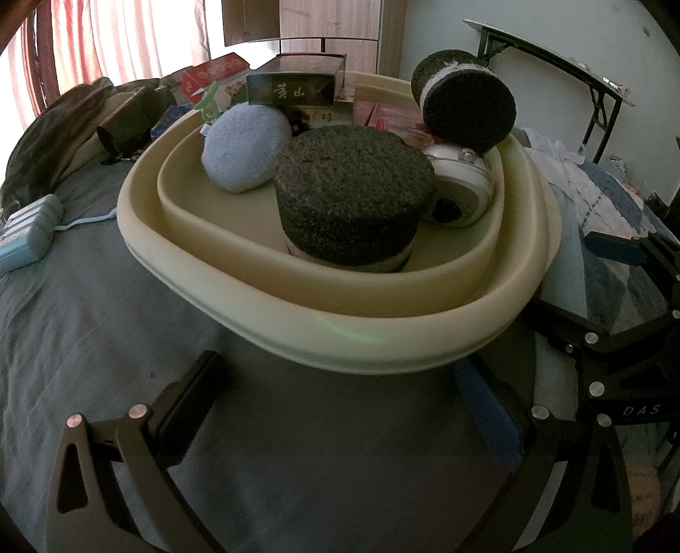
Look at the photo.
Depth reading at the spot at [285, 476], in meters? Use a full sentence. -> The spot at [285, 476] sits 0.081 meters from the camera.
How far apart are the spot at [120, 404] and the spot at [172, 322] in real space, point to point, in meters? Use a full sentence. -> Between the spot at [120, 404] and the spot at [172, 322], the distance is 0.055 meters.
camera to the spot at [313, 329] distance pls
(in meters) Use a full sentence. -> Along the camera's viewing axis, the spot at [313, 329] is 0.064 meters out.
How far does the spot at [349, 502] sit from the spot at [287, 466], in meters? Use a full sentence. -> In the real scene, the spot at [287, 466] and the spot at [349, 502] are separated by 0.028 meters, point to point.
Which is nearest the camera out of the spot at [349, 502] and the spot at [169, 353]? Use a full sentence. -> In this photo, of the spot at [349, 502] and the spot at [169, 353], the one closer to the camera is the spot at [349, 502].
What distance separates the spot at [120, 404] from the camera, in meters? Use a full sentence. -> The camera's distance to the spot at [120, 404] comes out to 0.089 meters.
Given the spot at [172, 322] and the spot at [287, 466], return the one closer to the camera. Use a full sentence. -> Looking at the spot at [172, 322] and the spot at [287, 466], the camera sits closer to the spot at [287, 466].
